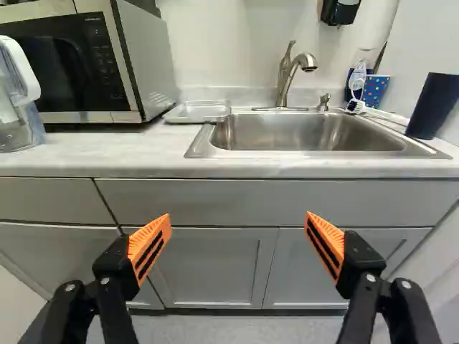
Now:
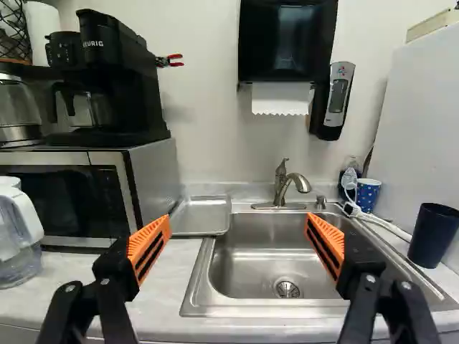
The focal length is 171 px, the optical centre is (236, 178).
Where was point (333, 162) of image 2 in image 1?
[343, 61]
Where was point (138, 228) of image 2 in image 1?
[136, 101]
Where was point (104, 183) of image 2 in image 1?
[93, 39]
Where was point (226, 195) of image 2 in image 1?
[226, 100]
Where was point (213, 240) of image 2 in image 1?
[213, 126]
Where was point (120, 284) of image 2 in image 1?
on the gripper
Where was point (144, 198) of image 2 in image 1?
[138, 69]
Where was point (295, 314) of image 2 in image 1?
[292, 156]
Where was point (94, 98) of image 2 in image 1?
out of view
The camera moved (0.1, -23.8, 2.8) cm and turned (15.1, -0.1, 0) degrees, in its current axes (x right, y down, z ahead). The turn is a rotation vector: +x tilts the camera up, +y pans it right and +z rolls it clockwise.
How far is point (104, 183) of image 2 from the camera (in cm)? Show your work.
Match in image 1: (93, 39)
Lens distortion: too large to triangulate
Estimated depth ≈ 45.0 cm
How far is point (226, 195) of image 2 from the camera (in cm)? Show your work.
Match in image 1: (226, 100)
Lens distortion: small
With the camera's turn undone = (226, 100) rotated by (-15.1, 0.1, 0) degrees = (227, 150)
Disparity in y = 150 - 195 = -45 px
Pixels from centre = 150 - 178 = -28 px
Depth = (focal length · move down - pixels from centre · move ahead) / disparity = (171 · (-23.8) - (-28) · 2.8) / (-45) = (-4069.8 - (-78.4)) / (-45) = -3991.4 / (-45) = 88.7 cm
